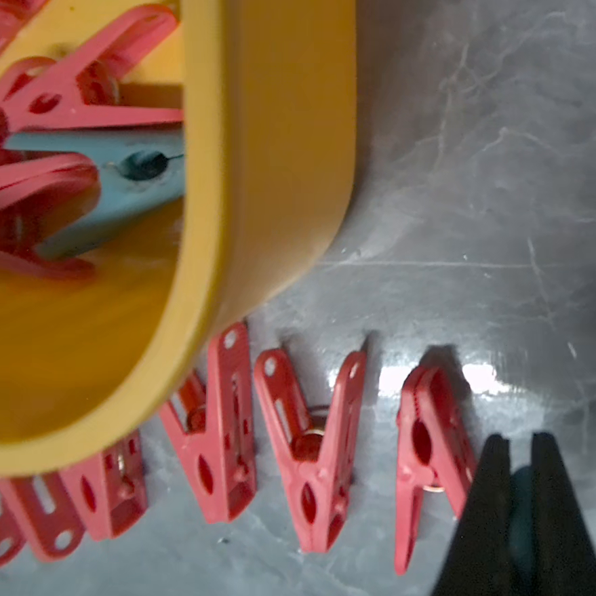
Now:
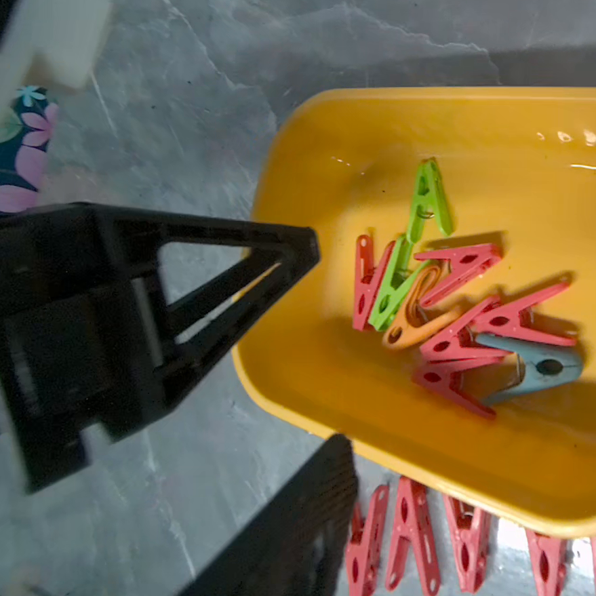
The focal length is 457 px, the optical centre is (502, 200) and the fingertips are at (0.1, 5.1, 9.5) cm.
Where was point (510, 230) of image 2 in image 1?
out of view
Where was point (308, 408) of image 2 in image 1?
out of view
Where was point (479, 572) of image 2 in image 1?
[122, 505]
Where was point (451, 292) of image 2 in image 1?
out of view
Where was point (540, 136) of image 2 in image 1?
out of view
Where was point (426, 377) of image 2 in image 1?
out of view
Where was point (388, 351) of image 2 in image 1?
out of view
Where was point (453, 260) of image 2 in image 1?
out of view
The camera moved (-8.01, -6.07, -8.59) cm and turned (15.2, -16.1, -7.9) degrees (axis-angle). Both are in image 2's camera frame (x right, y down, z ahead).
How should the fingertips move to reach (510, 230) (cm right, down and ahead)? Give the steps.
Same point in image 1: out of view, so can't triangulate
Estimated depth ~ 26.1 cm
Right of the camera = (x - centre x) * depth / focal length = (510 - 502) * 26.1 / 457 = 0.5 cm
Down from the camera = (y - centre y) * depth / focal length = (230 - 200) * 26.1 / 457 = 1.7 cm
Offset = (right, down, depth) - fingertips = (0.5, 1.7, 26.1) - (0.1, 5.1, 9.5) = (0.4, -3.4, 16.6) cm
Between the fingers? no
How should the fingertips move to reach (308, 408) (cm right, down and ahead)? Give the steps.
Same point in image 1: out of view, so can't triangulate
Estimated depth ~ 22.2 cm
Right of the camera ~ -9.5 cm
Down from the camera ~ 9.5 cm
Offset = (right, down, depth) - fingertips = (-9.5, 9.5, 22.2) - (0.1, 5.1, 9.5) = (-9.6, 4.4, 12.7) cm
Between the fingers? no
